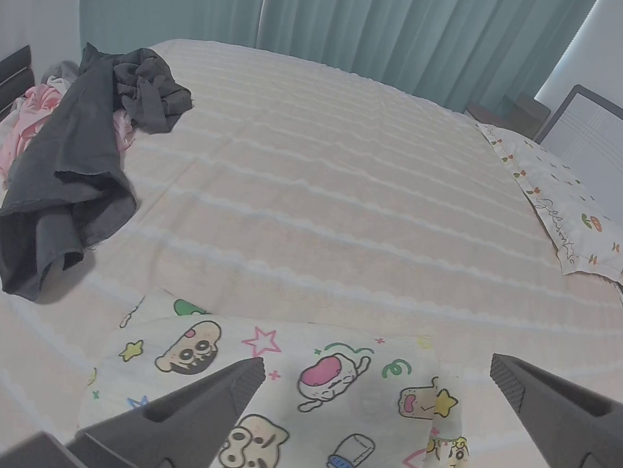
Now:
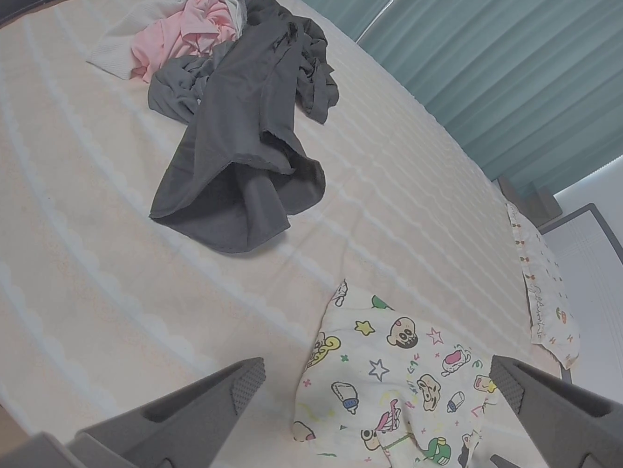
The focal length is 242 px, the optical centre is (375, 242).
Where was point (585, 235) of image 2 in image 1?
[585, 121]
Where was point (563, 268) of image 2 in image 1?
[577, 168]
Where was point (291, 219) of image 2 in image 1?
[102, 243]
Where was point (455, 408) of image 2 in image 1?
[350, 466]
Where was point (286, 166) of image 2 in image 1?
[87, 193]
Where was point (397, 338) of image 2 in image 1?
[174, 358]
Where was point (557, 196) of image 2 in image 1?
[538, 98]
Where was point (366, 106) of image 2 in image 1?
[239, 92]
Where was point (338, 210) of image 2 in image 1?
[162, 210]
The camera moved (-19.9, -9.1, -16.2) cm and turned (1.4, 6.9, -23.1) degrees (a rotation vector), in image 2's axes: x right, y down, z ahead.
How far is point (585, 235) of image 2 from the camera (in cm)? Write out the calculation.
Same point in image 1: (585, 121)
Lens distortion: too large to triangulate
Depth: about 113.0 cm
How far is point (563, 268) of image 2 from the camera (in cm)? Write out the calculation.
Same point in image 1: (577, 168)
Lens distortion: too large to triangulate
Depth: about 112.4 cm
